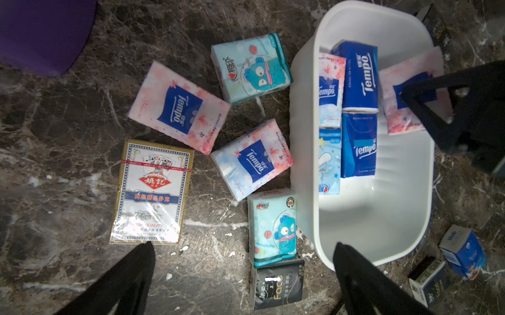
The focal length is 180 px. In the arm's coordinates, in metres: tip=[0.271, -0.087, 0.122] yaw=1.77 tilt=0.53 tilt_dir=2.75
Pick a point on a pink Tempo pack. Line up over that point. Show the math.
Pink Tempo pack: pixel (174, 106)
Where the gripper would land: (217, 198)
Offset right in the picture ≈ -0.041 m
Offset up in the picture ≈ 0.087 m
Picture right, in the arm's axes = (cos(yaw), sin(yaw)) = (cos(1.77), sin(1.77)) = (-0.198, 0.980)
Picture up, in the arm's axes = (-sin(yaw), cos(yaw)) = (-0.980, -0.198)
Move = offset right × picture right + offset up × picture up = -0.041 × (-0.198, 0.980) + 0.087 × (-0.980, -0.198) = (-0.077, -0.057) m
New position = tip + move = (0.271, -0.087) + (-0.077, -0.057) = (0.194, -0.144) m
Length of the move = √((-0.077)² + (-0.057)²) = 0.096 m
Lined up before moving (within 0.02 m)? 0.096 ≥ 0.02, so no
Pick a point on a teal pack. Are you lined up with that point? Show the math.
Teal pack: pixel (253, 73)
Where the gripper would land: (217, 198)
Offset right in the picture ≈ 0.031 m
Offset up in the picture ≈ 0.121 m
Picture right, in the arm's axes = (cos(yaw), sin(yaw)) = (cos(1.77), sin(1.77)) = (-0.198, 0.980)
Picture up, in the arm's axes = (-sin(yaw), cos(yaw)) = (-0.980, -0.198)
Move = offset right × picture right + offset up × picture up = 0.031 × (-0.198, 0.980) + 0.121 × (-0.980, -0.198) = (-0.125, 0.006) m
New position = tip + move = (0.271, -0.087) + (-0.125, 0.006) = (0.146, -0.081) m
Length of the move = √((-0.125)² + 0.006²) = 0.125 m
Lined up (within 0.02 m)? 0.125 ≥ 0.02, so no
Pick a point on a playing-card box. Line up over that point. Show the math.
Playing-card box: pixel (155, 169)
Where the gripper would land: (217, 198)
Offset right in the picture ≈ -0.058 m
Offset up in the picture ≈ 0.034 m
Picture right, in the arm's axes = (cos(yaw), sin(yaw)) = (cos(1.77), sin(1.77)) = (-0.198, 0.980)
Picture up, in the arm's axes = (-sin(yaw), cos(yaw)) = (-0.980, -0.198)
Move = offset right × picture right + offset up × picture up = -0.058 × (-0.198, 0.980) + 0.034 × (-0.980, -0.198) = (-0.022, -0.064) m
New position = tip + move = (0.271, -0.087) + (-0.022, -0.064) = (0.249, -0.151) m
Length of the move = √((-0.022)² + (-0.064)²) = 0.068 m
Lined up before moving (within 0.02 m)? 0.068 ≥ 0.02, so no
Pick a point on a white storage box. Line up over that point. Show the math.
White storage box: pixel (376, 218)
Where the gripper would land: (217, 198)
Offset right in the picture ≈ 0.211 m
Offset up in the picture ≈ -0.036 m
Picture right, in the arm's axes = (cos(yaw), sin(yaw)) = (cos(1.77), sin(1.77)) = (-0.198, 0.980)
Picture up, in the arm's axes = (-sin(yaw), cos(yaw)) = (-0.980, -0.198)
Move = offset right × picture right + offset up × picture up = 0.211 × (-0.198, 0.980) + (-0.036) × (-0.980, -0.198) = (-0.006, 0.214) m
New position = tip + move = (0.271, -0.087) + (-0.006, 0.214) = (0.265, 0.127) m
Length of the move = √((-0.006)² + 0.214²) = 0.214 m
Lined up before moving (within 0.02 m)? 0.214 ≥ 0.02, so no
